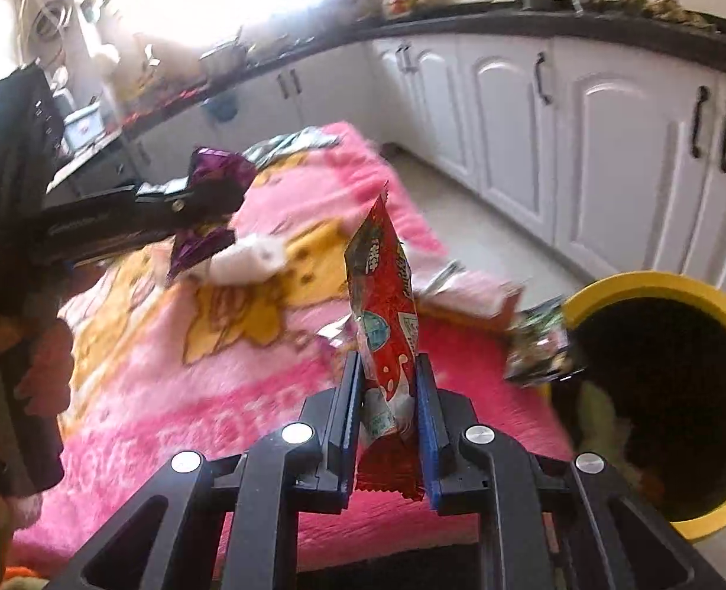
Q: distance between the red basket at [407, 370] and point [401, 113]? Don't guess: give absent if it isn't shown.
absent
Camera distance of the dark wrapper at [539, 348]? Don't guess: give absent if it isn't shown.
219 millimeters
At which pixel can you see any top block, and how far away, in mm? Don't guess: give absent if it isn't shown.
absent
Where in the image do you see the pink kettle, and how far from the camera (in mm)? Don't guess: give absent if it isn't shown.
absent
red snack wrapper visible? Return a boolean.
True
